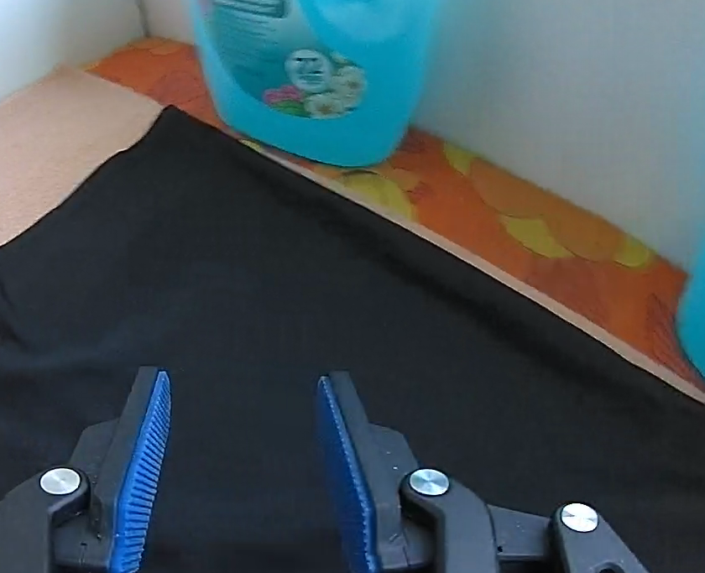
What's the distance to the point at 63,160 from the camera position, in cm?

The point at 63,160 sits about 31 cm away.

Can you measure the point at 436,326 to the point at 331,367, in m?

Straight line: 0.05 m.

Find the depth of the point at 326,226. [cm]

Its depth is about 27 cm.

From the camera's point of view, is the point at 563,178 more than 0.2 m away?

Yes

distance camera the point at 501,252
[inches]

Approximately 11 in.

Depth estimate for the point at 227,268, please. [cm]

Close to 25 cm.

